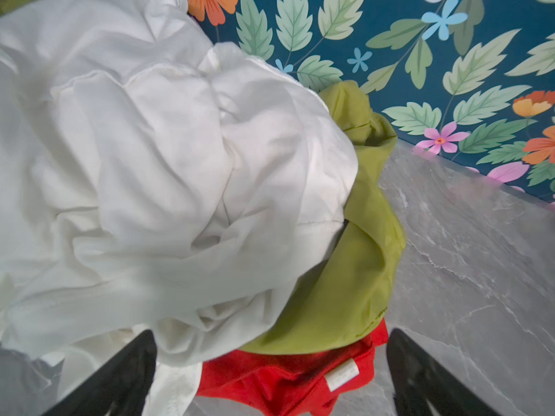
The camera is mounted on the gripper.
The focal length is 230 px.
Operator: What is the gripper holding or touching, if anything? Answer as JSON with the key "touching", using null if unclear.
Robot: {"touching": null}
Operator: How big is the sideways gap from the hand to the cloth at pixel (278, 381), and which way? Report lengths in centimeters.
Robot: right by 0.5 cm
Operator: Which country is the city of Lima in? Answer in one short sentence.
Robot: Lima is in Peru.
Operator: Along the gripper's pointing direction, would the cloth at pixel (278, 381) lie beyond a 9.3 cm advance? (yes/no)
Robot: no
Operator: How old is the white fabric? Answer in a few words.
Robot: Can't tell from the photo.
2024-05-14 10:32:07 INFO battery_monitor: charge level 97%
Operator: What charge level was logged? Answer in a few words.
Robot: 97%
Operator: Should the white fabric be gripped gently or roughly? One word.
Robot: Gently
